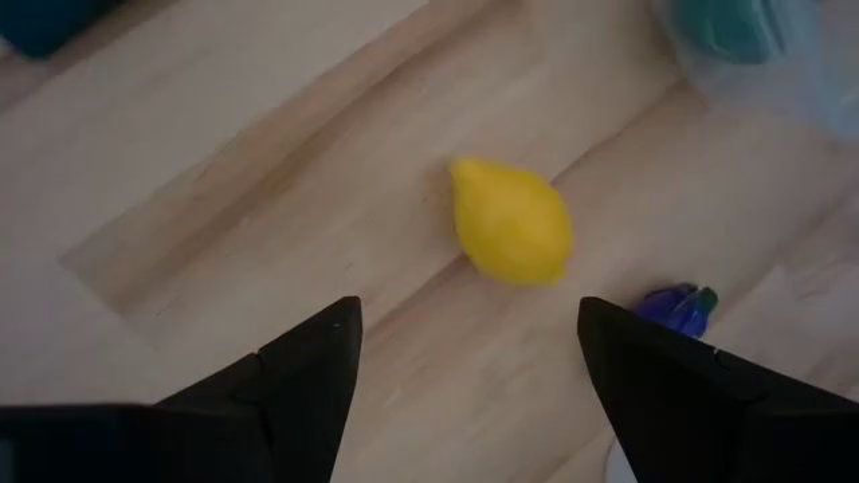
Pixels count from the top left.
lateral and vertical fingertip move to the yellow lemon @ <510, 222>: 20 mm to the right and 7 mm up
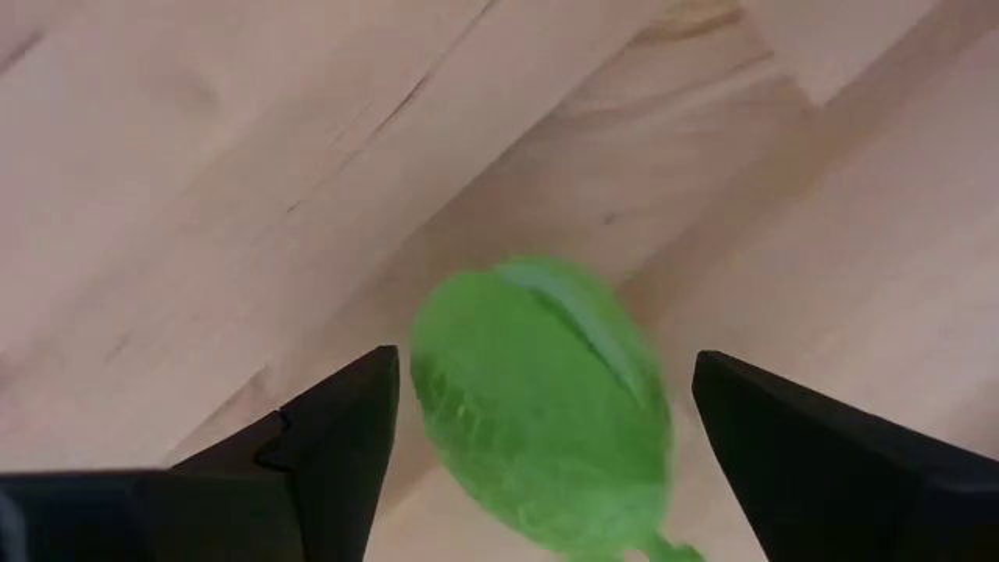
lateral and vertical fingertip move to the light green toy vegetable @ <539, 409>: 1 mm to the left and 5 mm down
